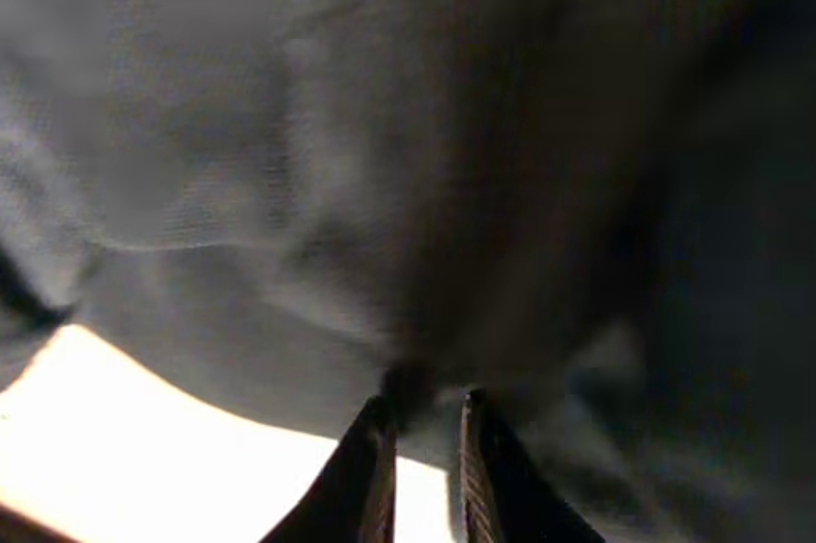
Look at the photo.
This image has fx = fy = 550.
Please say if the dark cloth at x=304, y=230 is on the left or right of the tool. Looks like left.
